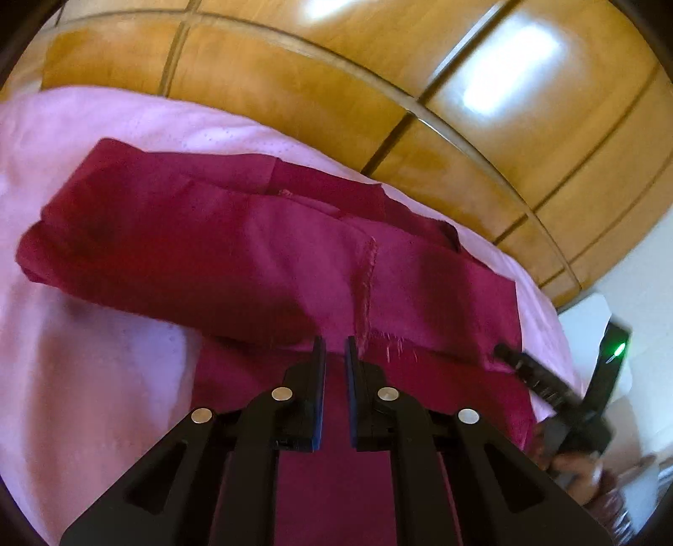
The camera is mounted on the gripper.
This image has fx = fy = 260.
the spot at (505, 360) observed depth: 23.3 cm
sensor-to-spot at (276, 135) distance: 29.4 cm
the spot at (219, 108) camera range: 30.0 cm
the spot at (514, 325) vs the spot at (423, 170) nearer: the spot at (514, 325)
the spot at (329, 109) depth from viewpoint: 32.7 cm
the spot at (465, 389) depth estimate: 19.7 cm
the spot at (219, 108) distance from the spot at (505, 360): 51.4 cm
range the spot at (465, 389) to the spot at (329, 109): 40.0 cm
